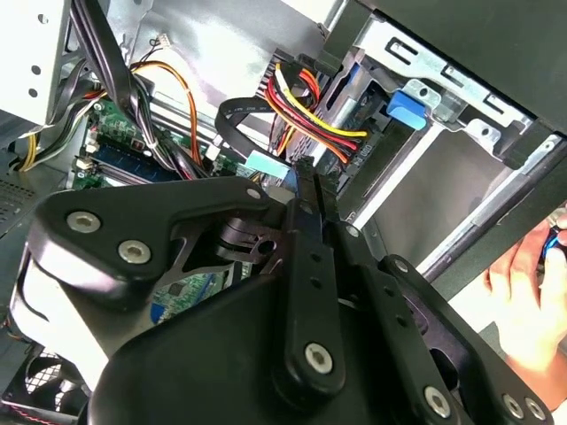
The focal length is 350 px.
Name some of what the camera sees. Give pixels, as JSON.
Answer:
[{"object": "wires", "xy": [300, 107]}]

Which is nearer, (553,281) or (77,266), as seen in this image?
(77,266)

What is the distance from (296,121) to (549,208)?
12.2cm

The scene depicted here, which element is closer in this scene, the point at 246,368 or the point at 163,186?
the point at 246,368

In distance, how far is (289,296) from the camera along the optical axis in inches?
2.98

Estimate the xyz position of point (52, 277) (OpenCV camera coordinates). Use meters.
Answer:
(-0.046, 0.013, 0.069)

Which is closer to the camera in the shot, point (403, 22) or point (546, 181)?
point (403, 22)

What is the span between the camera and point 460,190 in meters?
0.210

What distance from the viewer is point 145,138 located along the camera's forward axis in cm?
23.5

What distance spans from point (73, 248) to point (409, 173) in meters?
0.251

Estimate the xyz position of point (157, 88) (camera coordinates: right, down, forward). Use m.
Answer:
(-0.105, -0.103, 0.294)

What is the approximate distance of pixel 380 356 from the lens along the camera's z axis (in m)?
0.077

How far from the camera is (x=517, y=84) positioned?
0.129m

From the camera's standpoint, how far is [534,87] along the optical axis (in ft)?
0.424

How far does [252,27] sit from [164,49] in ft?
0.236

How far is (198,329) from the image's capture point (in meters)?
0.067

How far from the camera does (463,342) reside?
0.095m

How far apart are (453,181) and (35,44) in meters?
0.223
